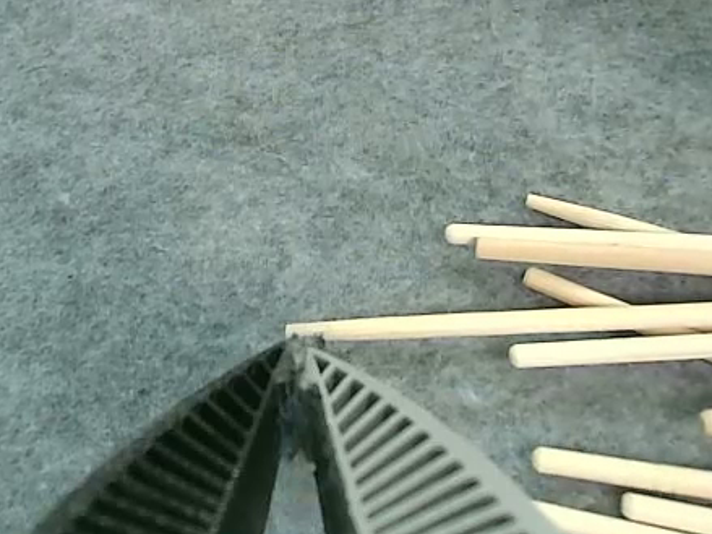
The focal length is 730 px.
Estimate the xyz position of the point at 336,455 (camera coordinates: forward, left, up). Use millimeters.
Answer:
(104, 3, -26)

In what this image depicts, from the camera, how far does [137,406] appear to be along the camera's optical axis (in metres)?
0.182

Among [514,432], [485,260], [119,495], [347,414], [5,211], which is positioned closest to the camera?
[119,495]

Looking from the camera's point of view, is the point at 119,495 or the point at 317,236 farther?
the point at 317,236

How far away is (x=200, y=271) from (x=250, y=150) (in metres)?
0.041

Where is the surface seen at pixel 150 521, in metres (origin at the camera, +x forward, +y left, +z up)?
(0.088, 0.025, -0.030)

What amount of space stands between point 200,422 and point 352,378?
0.027m

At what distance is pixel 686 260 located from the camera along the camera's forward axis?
0.174 metres

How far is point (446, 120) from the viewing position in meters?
0.212

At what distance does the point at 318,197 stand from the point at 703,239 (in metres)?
0.097

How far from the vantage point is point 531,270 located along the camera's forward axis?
18.3 centimetres

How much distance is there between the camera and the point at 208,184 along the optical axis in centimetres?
21.1

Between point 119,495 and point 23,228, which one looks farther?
point 23,228

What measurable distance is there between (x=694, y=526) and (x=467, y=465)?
8.1 cm

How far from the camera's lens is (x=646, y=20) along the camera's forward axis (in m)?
0.223

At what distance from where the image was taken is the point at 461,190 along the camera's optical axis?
20.1 cm

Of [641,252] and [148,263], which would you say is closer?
[641,252]

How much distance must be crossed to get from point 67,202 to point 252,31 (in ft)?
0.266

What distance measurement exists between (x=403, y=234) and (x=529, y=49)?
0.241 feet

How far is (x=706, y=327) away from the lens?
17.2cm

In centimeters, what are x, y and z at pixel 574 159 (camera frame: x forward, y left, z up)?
(20.2, -6.0, 2.9)

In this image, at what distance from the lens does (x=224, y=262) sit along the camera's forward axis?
19.8 cm

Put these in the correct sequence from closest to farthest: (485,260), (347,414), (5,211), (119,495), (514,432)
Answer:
(119,495)
(347,414)
(514,432)
(485,260)
(5,211)
